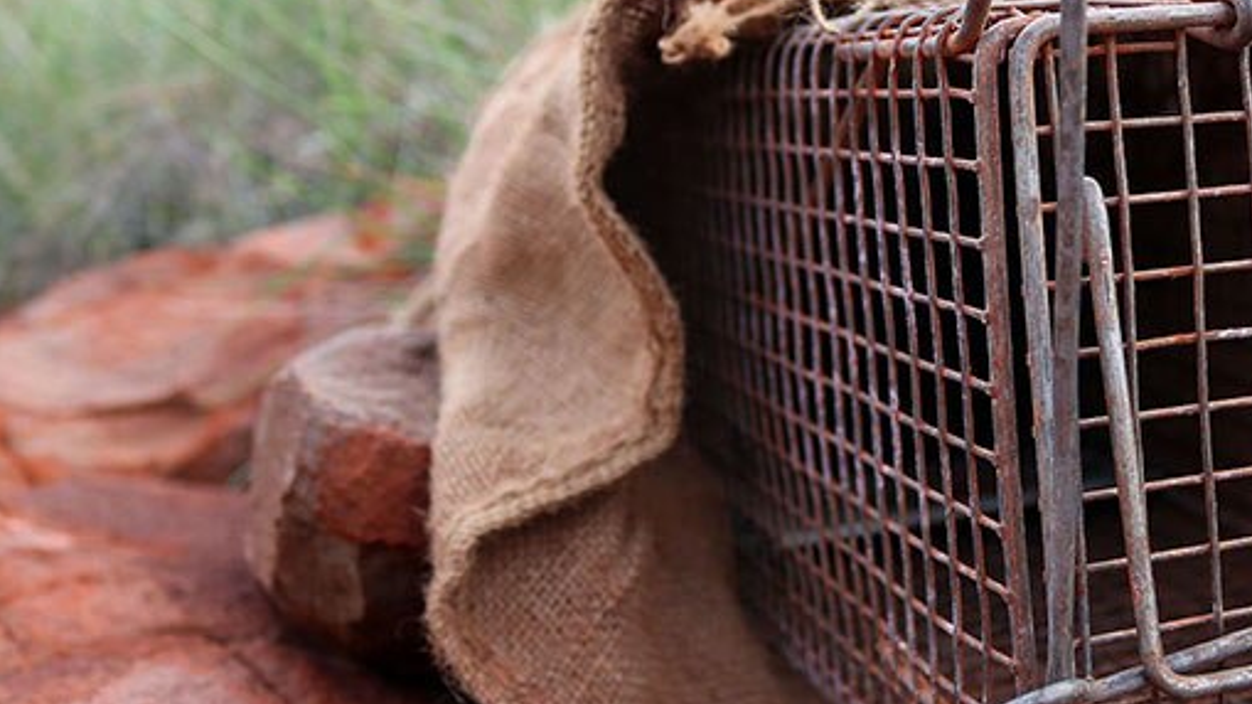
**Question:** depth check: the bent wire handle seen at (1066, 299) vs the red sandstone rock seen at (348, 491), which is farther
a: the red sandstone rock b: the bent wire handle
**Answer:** a: the red sandstone rock

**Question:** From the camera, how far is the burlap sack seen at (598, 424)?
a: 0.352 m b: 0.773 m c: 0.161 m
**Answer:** b: 0.773 m

